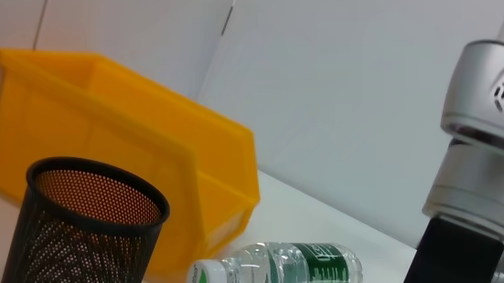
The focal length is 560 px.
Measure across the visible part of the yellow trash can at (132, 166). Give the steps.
True size ≈ 23.8 cm
Edge pixels: (0, 100), (246, 224)
Apparent size = √((246 − 0)² + (224 − 100)²) = 275 px
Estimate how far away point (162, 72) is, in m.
0.745
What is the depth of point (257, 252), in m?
0.456
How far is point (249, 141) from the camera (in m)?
0.533
